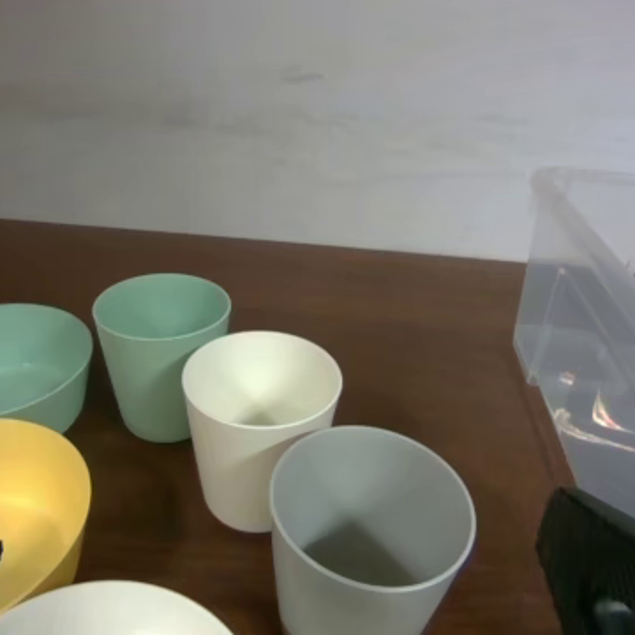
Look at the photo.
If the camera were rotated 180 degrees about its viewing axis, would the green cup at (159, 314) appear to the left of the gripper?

no

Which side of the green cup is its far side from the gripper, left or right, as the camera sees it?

left

